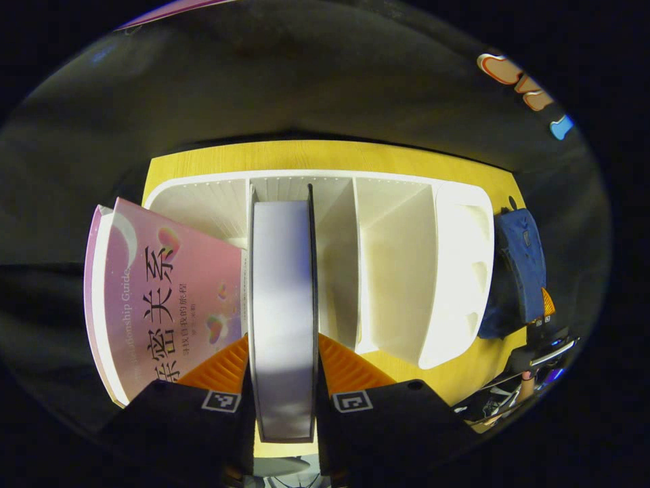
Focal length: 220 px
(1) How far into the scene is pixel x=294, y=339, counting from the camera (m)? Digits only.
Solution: 0.10
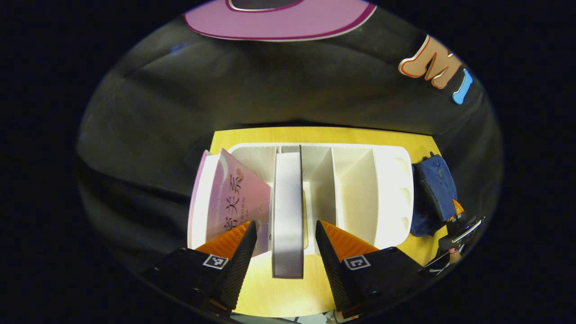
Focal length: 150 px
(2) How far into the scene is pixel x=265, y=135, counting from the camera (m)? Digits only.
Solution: 0.39
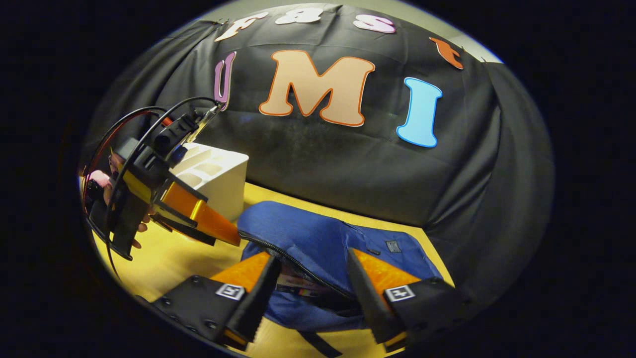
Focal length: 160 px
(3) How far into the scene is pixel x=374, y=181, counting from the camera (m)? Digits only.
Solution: 0.54
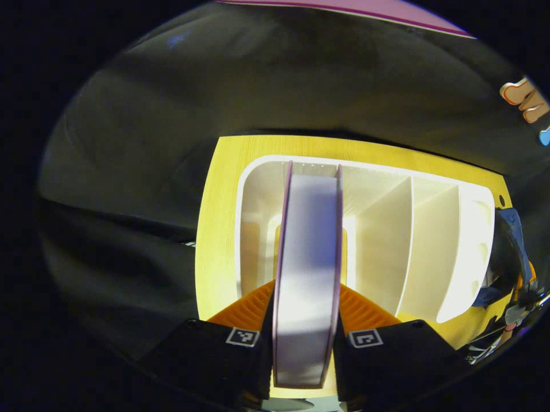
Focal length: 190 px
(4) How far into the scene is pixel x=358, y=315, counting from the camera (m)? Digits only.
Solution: 0.08
